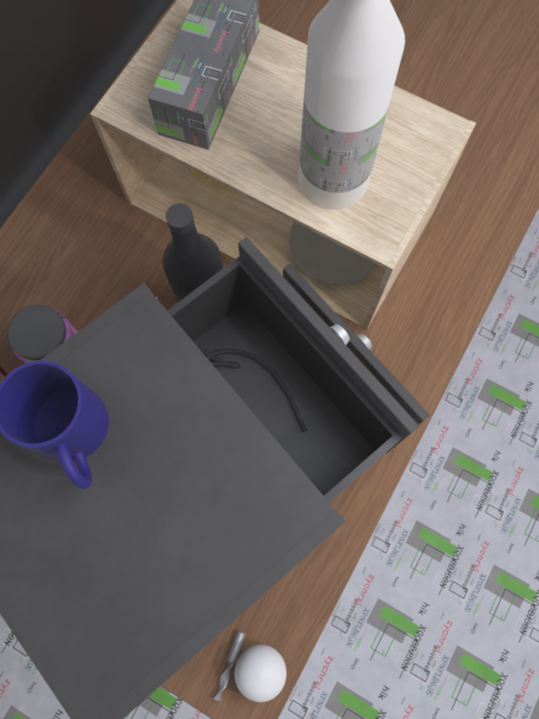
**Let me know the depth of the ball at pixel <260, 673>.
a: 38 centimeters b: 8 centimeters c: 18 centimeters d: 80 centimeters**
d

**Give me the range from the camera to the spot at pixel <470, 215>.
a: 48 centimeters b: 22 centimeters c: 228 centimeters d: 105 centimeters**
d

**The mug at pixel <49, 411> — depth?
a: 129 centimeters b: 61 centimeters c: 29 centimeters d: 14 centimeters**
b

**Distance from camera: which is greater, the spot at pixel <276, 213> or the jar at pixel <38, 332>?
a: the jar at pixel <38, 332> b: the spot at pixel <276, 213>**
b

